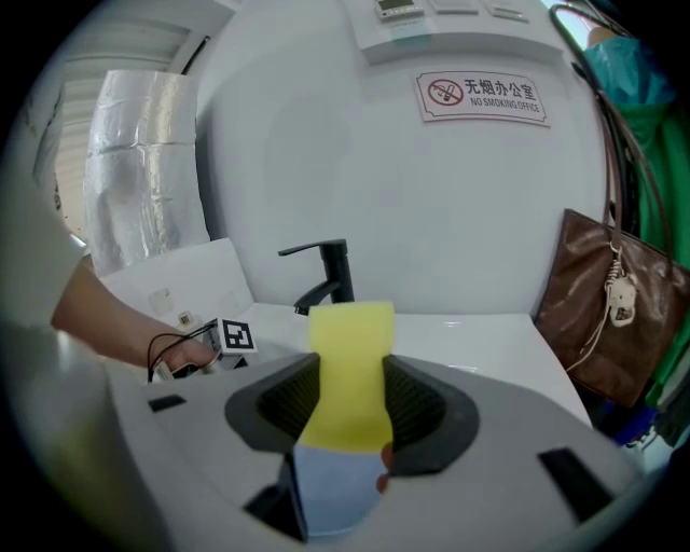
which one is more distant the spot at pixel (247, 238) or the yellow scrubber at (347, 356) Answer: The spot at pixel (247, 238) is the more distant one.
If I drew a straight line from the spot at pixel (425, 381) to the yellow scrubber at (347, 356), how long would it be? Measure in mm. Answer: I'd say 56 mm.
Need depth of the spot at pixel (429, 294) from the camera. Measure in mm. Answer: It's about 308 mm away.
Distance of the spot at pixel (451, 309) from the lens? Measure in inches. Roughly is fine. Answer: Roughly 12 in.
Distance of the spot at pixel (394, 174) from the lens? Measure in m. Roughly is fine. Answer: 0.26 m, roughly.
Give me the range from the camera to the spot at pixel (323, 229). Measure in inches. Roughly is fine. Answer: The spot at pixel (323, 229) sits about 14 in away.
